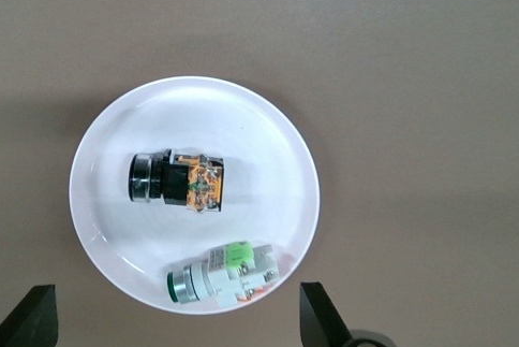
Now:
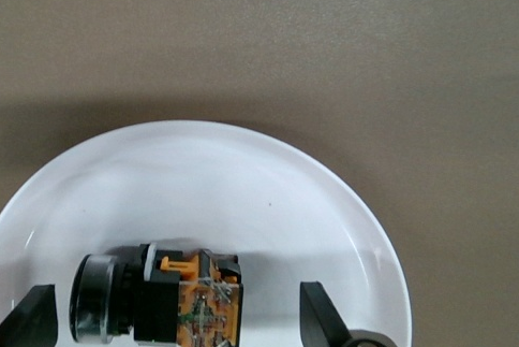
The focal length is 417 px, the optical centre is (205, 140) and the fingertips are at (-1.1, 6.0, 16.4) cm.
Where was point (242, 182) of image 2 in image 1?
[226, 114]
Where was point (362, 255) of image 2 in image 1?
[295, 161]
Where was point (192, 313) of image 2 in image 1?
[196, 183]
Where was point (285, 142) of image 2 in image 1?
[253, 91]
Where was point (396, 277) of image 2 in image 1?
[312, 175]
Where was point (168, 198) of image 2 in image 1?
[183, 123]
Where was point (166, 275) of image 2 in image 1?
[181, 163]
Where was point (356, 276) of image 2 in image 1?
[292, 174]
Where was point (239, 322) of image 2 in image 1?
[221, 189]
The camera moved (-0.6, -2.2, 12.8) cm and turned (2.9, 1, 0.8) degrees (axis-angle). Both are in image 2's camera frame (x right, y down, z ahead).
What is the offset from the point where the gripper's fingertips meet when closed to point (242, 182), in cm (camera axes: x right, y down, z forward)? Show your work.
In image 1: (226, 114)
Lens distortion: small
Corrected for the turn = (226, 114) rotated by (-2.9, -1, -0.8) degrees = (218, 135)
Shift in y = 135 - 182 = -47 px
Pixels from centre = 135 - 140 = -5 px
Depth = (focal length × move down - pixels from centre × move ahead) / shift = (417 × (-2.2) - (-5) × 12.8) / (-47) = (-917.4 - (-64)) / (-47) = -853.4 / (-47) = 18.2 cm
Right of the camera = (x - centre x) × depth / focal length = (242 - 205) × 18.2 / 417 = 1.6 cm
Down from the camera = (y - centre y) × depth / focal length = (182 - 140) × 18.2 / 417 = 1.8 cm
From the fingertips = (right, down, depth) - fingertips = (1.6, 1.8, 18.2) - (-1.1, 6.0, 16.4) = (2.7, -4.2, 1.8) cm
Between the fingers? no
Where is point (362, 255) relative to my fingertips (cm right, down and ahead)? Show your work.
In image 1: (295, 161)
Lens distortion: small
Corrected for the turn = (295, 161) rotated by (-2.9, -1, -0.8) degrees = (288, 181)
Shift in x = 288 - 362 = -74 px
Pixels from centre = 288 - 205 = 83 px
Depth = (focal length × move right - pixels from centre × move ahead) / shift = (417 × (-0.6) - 83 × 12.8) / (-74) = (-250.2 - 1062.4) / (-74) = -1312.6 / (-74) = 17.7 cm
Right of the camera = (x - centre x) × depth / focal length = (362 - 205) × 17.7 / 417 = 6.7 cm
Down from the camera = (y - centre y) × depth / focal length = (255 - 140) × 17.7 / 417 = 4.9 cm
From the fingertips = (right, down, depth) - fingertips = (6.7, 4.9, 17.7) - (-1.1, 6.0, 16.4) = (7.8, -1.1, 1.3) cm
Between the fingers? no
